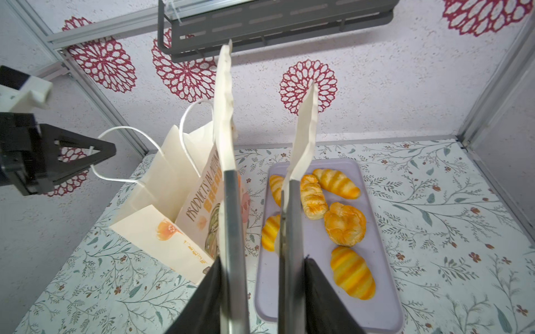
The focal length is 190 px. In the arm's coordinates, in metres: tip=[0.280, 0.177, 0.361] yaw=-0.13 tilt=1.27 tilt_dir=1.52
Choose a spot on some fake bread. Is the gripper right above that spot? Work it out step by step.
Fake bread: pixel (344, 223)
Where the gripper would land: (263, 269)
Gap right in the picture ≈ 0.101 m
Gap up in the picture ≈ 0.169 m
Picture right, in the arm's axes = (cos(yaw), sin(yaw)) = (cos(-0.13), sin(-0.13)) = (0.992, -0.130)
Picture up, in the arm's axes = (-sin(yaw), cos(yaw)) = (0.130, 0.992)
Move = gap right × picture right + gap up × picture up = 0.101 × (0.992, -0.130) + 0.169 × (0.130, 0.992) = (0.122, 0.155) m
New position = tip + move = (0.280, 0.177) + (0.122, 0.155) = (0.402, 0.332) m
Distance to move = √(0.122² + 0.155²) = 0.197 m
Lined up (within 0.02 m)? 0.197 ≥ 0.02, so no
